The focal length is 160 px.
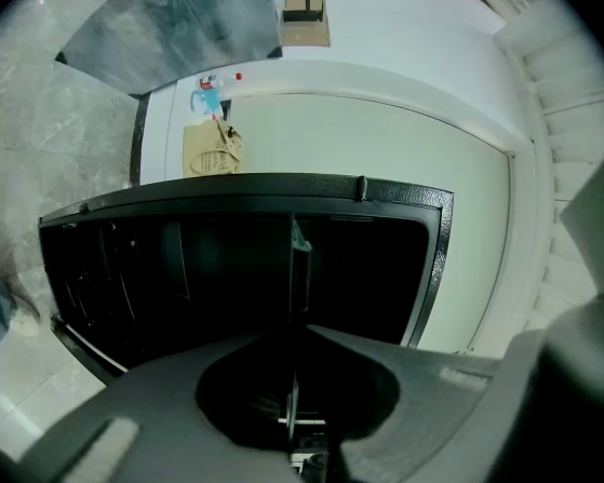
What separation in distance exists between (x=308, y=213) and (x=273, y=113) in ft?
2.752

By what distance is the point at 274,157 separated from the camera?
72.8cm

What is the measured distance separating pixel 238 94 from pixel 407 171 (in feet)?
3.210

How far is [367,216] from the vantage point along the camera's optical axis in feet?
0.452

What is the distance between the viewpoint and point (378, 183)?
5.16 inches

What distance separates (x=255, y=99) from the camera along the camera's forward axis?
672 millimetres

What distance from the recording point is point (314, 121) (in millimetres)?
697

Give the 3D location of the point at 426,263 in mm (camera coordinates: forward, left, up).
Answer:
(145, -126, -21)

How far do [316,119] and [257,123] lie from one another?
0.955 feet

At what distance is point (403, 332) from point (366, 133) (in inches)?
34.15

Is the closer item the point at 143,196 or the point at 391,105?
the point at 143,196

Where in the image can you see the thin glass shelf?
(296, 291)

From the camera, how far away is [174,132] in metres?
0.506

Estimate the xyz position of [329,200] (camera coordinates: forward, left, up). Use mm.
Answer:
(134, -23, 34)

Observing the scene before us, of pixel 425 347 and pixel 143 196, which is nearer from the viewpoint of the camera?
pixel 143 196

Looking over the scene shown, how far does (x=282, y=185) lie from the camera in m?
0.131

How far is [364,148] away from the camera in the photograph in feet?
2.360

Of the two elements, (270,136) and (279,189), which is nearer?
(279,189)
